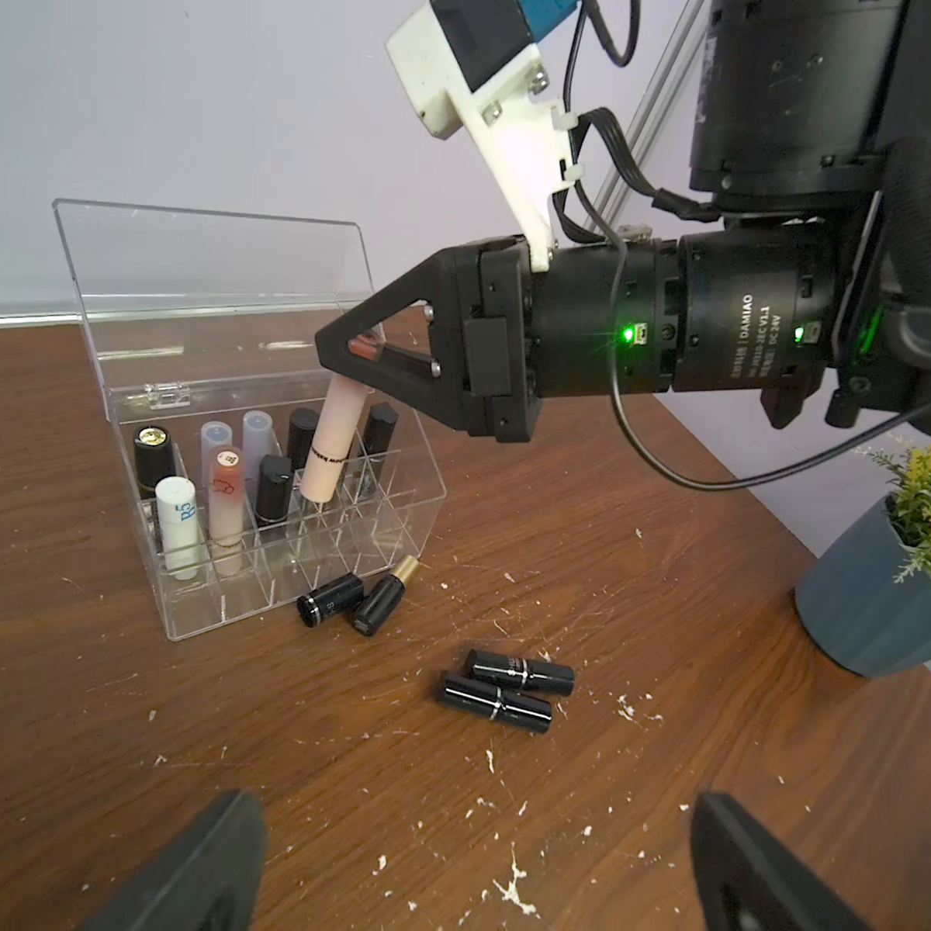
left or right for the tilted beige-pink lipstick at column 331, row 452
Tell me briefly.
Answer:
My answer: left.
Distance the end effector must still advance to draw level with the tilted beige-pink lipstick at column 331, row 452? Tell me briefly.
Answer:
198 mm or so.
